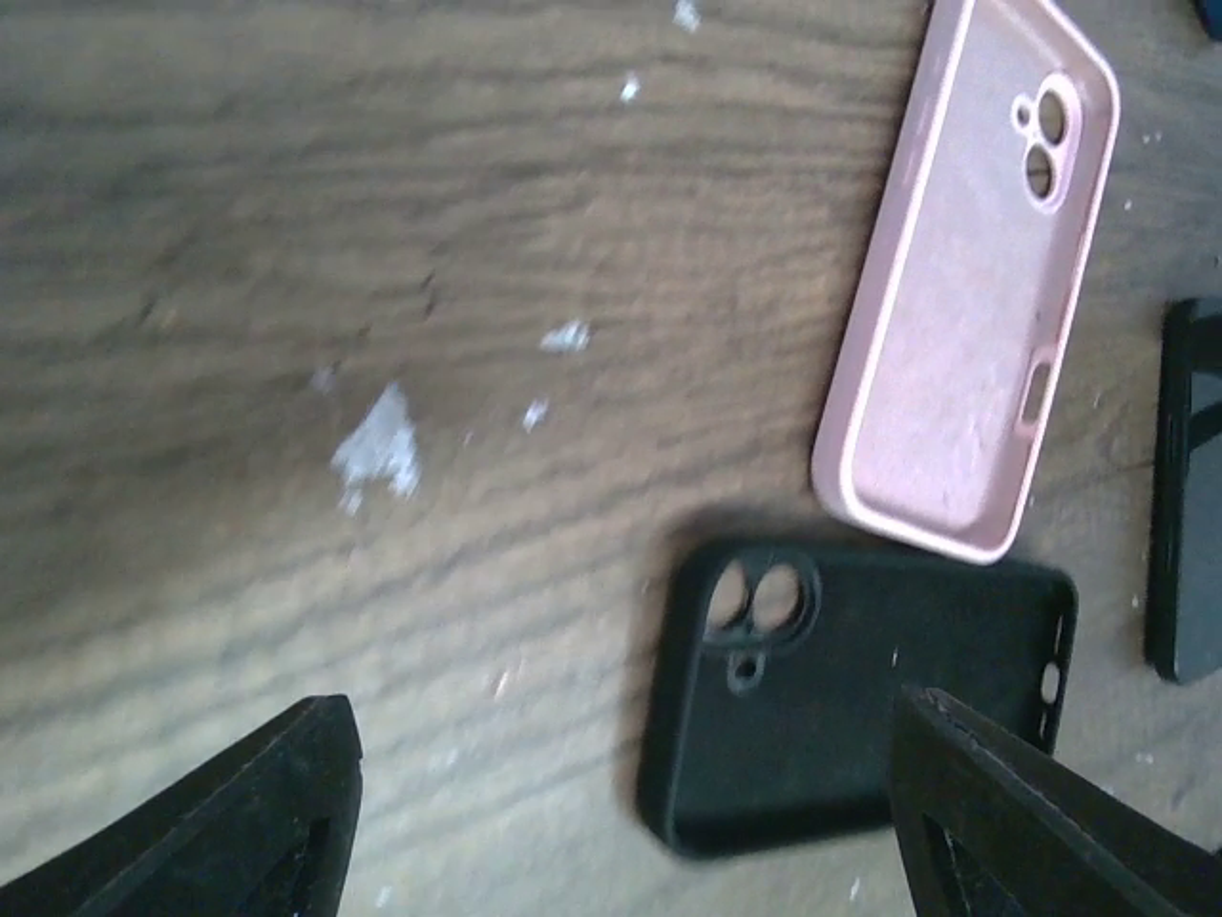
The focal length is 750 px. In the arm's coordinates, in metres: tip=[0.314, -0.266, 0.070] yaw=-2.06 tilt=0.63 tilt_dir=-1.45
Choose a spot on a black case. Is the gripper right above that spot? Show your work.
Black case: at (766, 744)
Where the gripper would land: (465, 621)
Offset right in the image ≈ 0.075 m
Offset up in the image ≈ -0.044 m
Image right, in the arm's axes = (cos(yaw), sin(yaw)) = (cos(-2.06), sin(-2.06)) = (-0.470, -0.883)
Image up, in the arm's axes = (-sin(yaw), cos(yaw)) = (0.883, -0.470)
Move = offset right × image right + offset up × image up = 0.075 × (-0.470, -0.883) + (-0.044) × (0.883, -0.470) = (-0.074, -0.046) m
New position = tip + move = (0.314, -0.266) + (-0.074, -0.046) = (0.240, -0.312) m
Length of the move = √((-0.074)² + (-0.046)²) = 0.087 m
Lined up (within 0.02 m)? 0.087 ≥ 0.02, so no
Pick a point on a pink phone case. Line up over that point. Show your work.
Pink phone case: at (936, 415)
Where the gripper would land: (465, 621)
Offset right in the image ≈ 0.134 m
Offset up in the image ≈ 0.037 m
Image right, in the arm's axes = (cos(yaw), sin(yaw)) = (cos(-2.06), sin(-2.06)) = (-0.470, -0.883)
Image up, in the arm's axes = (-sin(yaw), cos(yaw)) = (0.883, -0.470)
Move = offset right × image right + offset up × image up = 0.134 × (-0.470, -0.883) + 0.037 × (0.883, -0.470) = (-0.030, -0.136) m
New position = tip + move = (0.314, -0.266) + (-0.030, -0.136) = (0.284, -0.402) m
Length of the move = √((-0.030)² + (-0.136)²) = 0.139 m
Lined up to begin with (within 0.02 m)? 0.139 ≥ 0.02, so no
